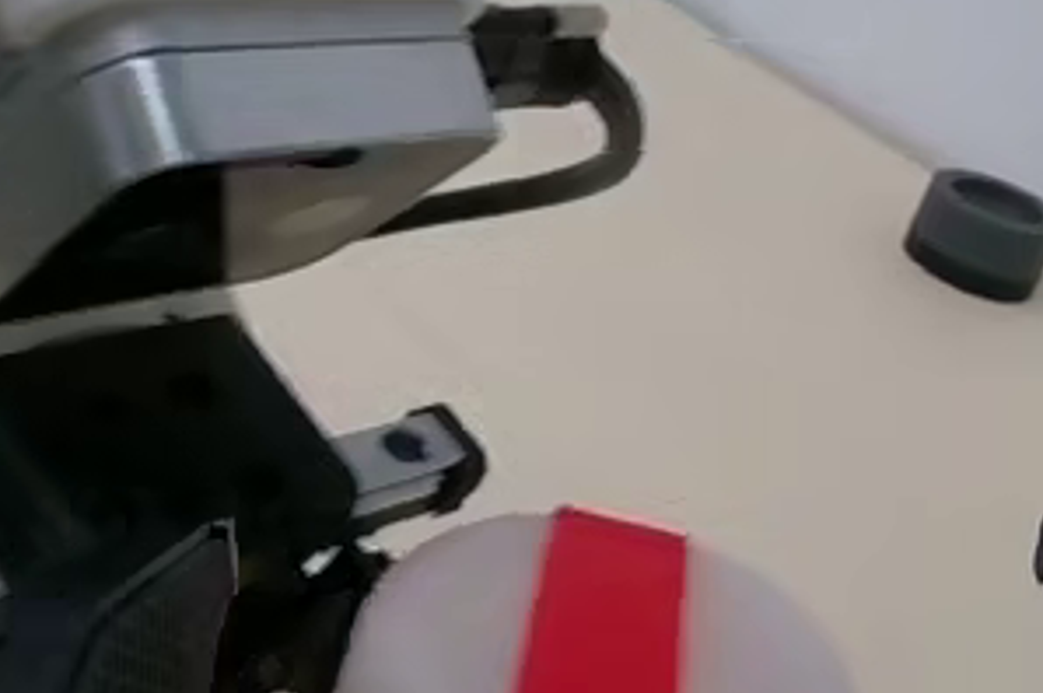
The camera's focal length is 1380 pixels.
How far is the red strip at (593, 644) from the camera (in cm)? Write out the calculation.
Physical span: about 1.1 cm
Edges: (530, 630), (680, 663)
Span in pixels = sqrt((680 - 530)^2 + (663 - 630)^2) = 154 px
Depth = focal length * physical span / span in pixels = 1380 * 1.1 / 154 = 9.9 cm
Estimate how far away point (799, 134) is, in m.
0.702
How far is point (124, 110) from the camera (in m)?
0.103
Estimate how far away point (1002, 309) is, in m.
0.593
